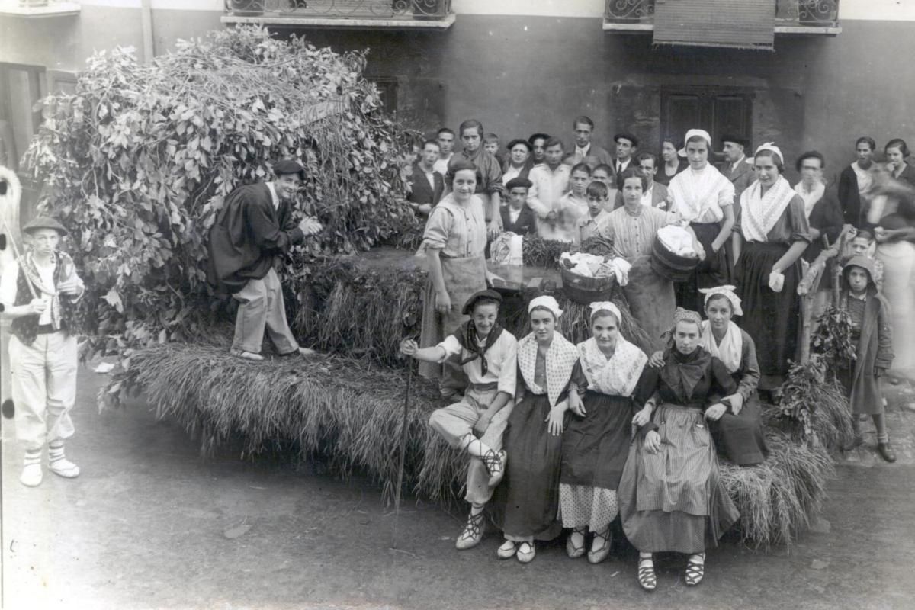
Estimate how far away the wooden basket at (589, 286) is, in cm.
612.5
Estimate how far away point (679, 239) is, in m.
6.336
